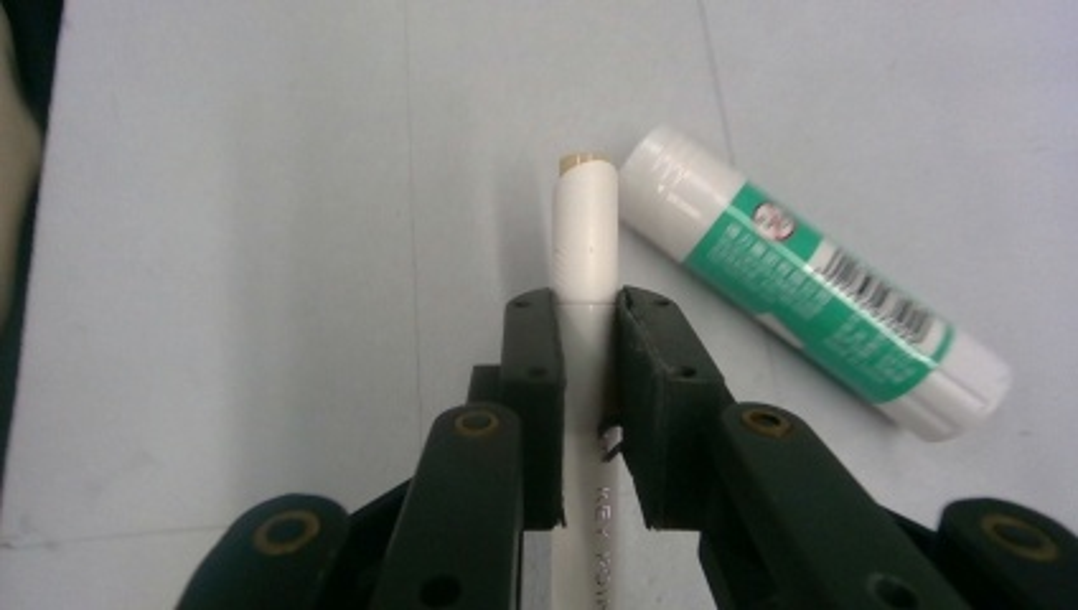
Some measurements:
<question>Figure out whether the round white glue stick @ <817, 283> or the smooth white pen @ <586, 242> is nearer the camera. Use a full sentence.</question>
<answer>Of the smooth white pen @ <586, 242> and the round white glue stick @ <817, 283>, the camera is closer to the smooth white pen.</answer>
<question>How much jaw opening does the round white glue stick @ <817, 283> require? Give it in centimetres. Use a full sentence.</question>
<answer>The round white glue stick @ <817, 283> is approximately 2.5 centimetres in width.</answer>
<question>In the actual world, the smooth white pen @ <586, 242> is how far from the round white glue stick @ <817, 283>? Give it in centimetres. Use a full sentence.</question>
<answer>The smooth white pen @ <586, 242> and the round white glue stick @ <817, 283> are 6.2 centimetres apart.</answer>
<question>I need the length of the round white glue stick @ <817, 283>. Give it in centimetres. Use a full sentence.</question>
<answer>Measured along its longest side, the round white glue stick @ <817, 283> is about 9.8 centimetres.</answer>
